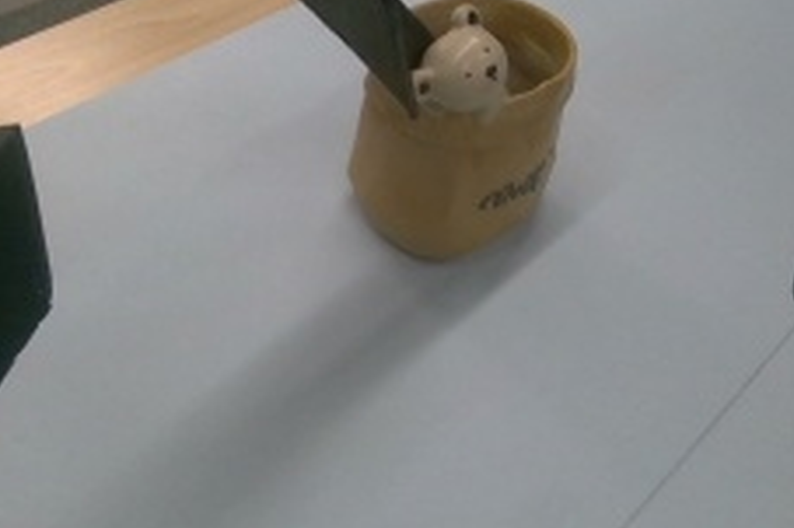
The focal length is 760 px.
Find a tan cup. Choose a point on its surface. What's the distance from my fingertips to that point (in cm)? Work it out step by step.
Where the fingertips would meet: pixel (407, 191), depth ≈ 10.8 cm
Tan cup: pixel (449, 169), depth ≈ 27.2 cm
Forward = object depth − fingertip depth = 27.2 − 10.8 = 16.4 cm
Right of the fingertips ≈ 2.2 cm
Down from the fingertips ≈ -1.5 cm
Distance = √(forward² + right² + down²) = √(16.4² + 2.2² + (-1.5)²) = 16.6 cm
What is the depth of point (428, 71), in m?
0.240
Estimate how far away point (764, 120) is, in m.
0.377
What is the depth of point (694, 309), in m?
0.297
